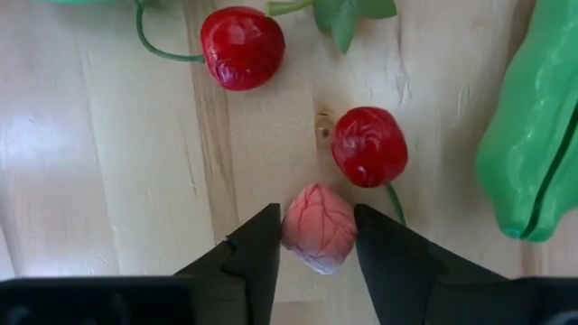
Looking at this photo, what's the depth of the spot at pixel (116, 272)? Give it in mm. 124 millimetres
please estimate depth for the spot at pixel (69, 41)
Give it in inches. 4.4 inches
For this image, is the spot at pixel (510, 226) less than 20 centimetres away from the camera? yes
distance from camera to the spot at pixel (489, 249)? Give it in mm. 108 millimetres
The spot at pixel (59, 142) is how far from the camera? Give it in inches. 4.7 inches
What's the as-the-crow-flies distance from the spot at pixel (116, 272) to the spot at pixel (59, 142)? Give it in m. 0.059 metres
